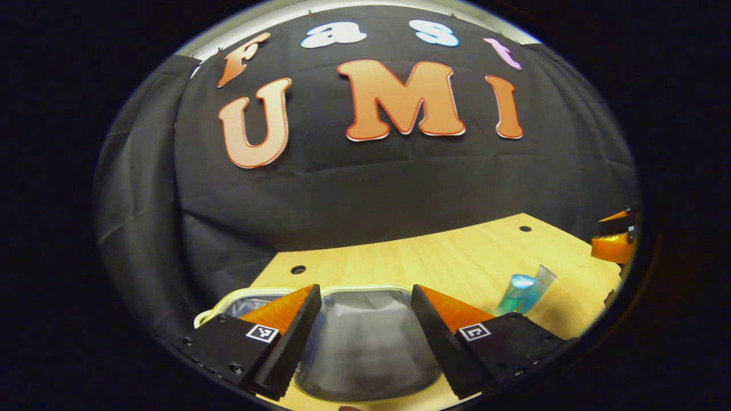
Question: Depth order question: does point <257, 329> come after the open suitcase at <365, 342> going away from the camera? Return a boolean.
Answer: False

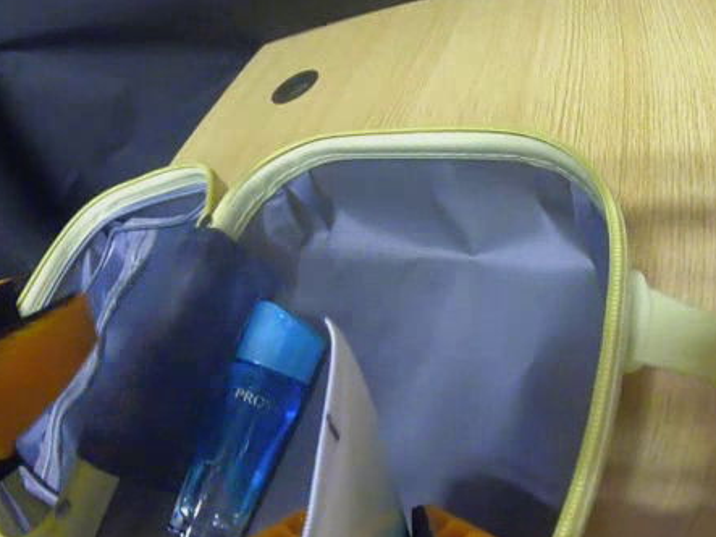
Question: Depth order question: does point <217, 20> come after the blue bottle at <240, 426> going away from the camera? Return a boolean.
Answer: True

